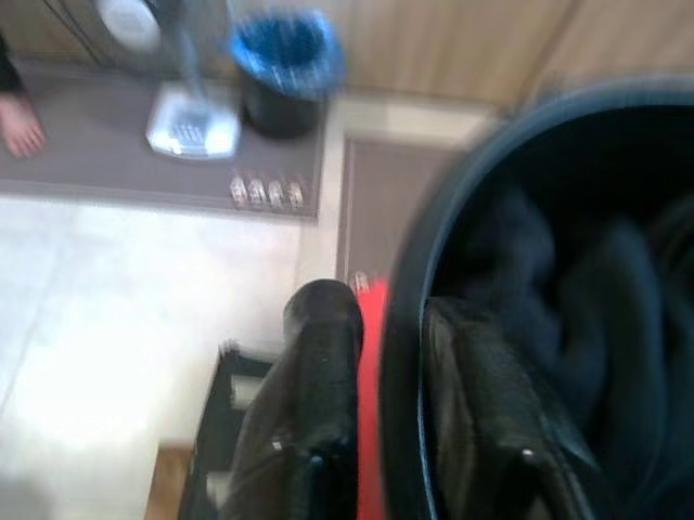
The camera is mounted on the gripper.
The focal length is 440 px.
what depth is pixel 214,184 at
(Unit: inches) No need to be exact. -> 43 in.
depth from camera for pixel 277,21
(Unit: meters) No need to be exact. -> 1.08 m.
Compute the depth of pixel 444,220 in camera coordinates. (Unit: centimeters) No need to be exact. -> 12 cm.
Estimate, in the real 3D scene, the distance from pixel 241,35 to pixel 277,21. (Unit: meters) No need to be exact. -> 0.10 m.
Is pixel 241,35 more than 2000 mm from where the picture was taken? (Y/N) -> N.
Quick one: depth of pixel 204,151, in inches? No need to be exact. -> 44 in.
